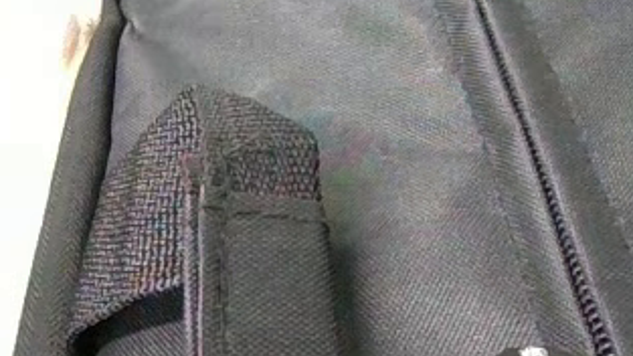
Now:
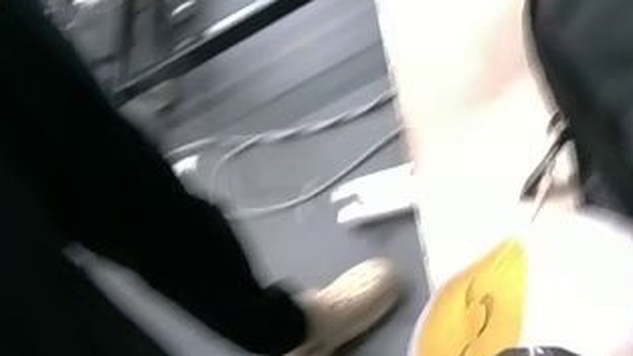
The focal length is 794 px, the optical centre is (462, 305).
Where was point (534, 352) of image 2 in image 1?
on the gripper
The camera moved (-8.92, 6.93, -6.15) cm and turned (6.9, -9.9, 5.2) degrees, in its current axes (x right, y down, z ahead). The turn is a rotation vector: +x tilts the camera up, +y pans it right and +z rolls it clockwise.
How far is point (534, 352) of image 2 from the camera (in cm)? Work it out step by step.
Match in image 1: it moves with the camera, so can't triangulate
Depth by eye ~ 9.1 cm
